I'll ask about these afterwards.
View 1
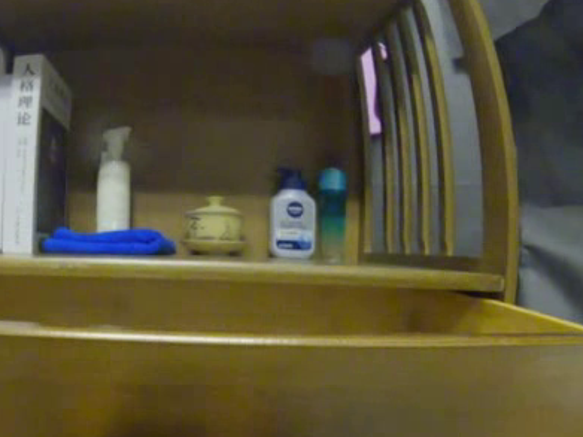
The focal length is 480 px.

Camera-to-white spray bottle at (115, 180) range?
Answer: The camera is 61.3 centimetres from the white spray bottle at (115, 180).
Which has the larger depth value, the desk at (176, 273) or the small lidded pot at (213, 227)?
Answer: The small lidded pot.
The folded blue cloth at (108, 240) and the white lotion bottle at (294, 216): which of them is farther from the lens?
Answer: The white lotion bottle, by depth.
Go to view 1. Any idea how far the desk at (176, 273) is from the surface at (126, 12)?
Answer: approx 46.0 centimetres
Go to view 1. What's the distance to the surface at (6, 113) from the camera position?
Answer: I'd estimate 47.7 centimetres.
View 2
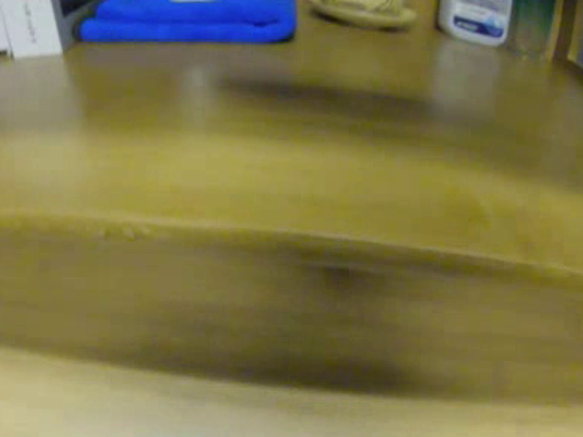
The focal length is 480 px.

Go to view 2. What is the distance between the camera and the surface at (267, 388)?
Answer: Approximately 23.1 centimetres.
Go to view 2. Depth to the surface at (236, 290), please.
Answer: Looks like 28.3 centimetres.
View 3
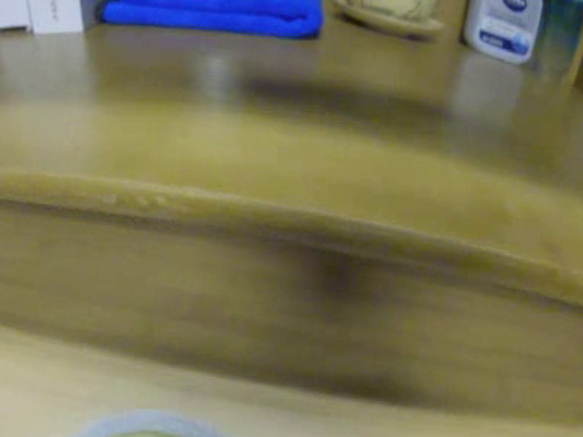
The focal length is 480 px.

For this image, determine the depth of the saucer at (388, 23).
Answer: The camera is 34.1 centimetres from the saucer at (388, 23).
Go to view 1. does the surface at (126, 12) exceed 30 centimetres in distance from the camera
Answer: Yes
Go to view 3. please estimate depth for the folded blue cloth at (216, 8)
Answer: Somewhere near 27.7 centimetres.
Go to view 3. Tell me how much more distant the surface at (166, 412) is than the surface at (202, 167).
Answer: About 6.2 centimetres further away.
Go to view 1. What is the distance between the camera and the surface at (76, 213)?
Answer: The camera is 63.6 centimetres from the surface at (76, 213).
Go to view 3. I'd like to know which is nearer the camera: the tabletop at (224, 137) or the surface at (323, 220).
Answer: Looks like the surface at (323, 220).
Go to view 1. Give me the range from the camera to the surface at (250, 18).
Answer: Roughly 60.9 centimetres.
